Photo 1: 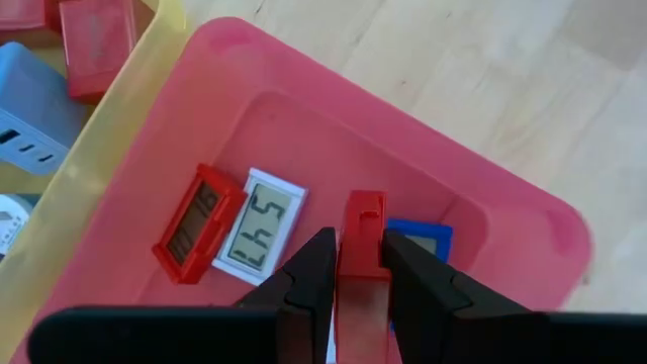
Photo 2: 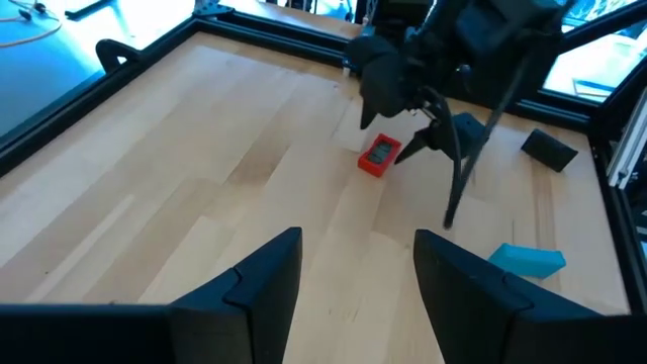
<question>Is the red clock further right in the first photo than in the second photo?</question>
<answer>No</answer>
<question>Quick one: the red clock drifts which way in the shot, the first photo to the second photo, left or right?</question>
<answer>Right</answer>
